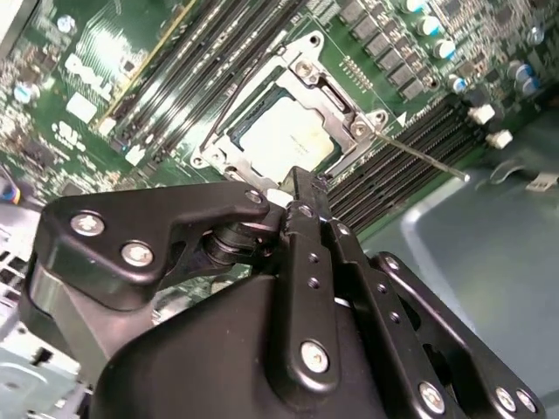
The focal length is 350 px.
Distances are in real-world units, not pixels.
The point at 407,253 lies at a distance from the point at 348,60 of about 115 mm.
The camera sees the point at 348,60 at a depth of 180 mm.
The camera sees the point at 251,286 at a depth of 81 mm.
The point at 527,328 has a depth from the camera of 138 mm.
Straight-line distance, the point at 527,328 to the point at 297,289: 117 mm.
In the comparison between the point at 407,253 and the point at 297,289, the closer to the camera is the point at 297,289.
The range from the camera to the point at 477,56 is 179 mm.
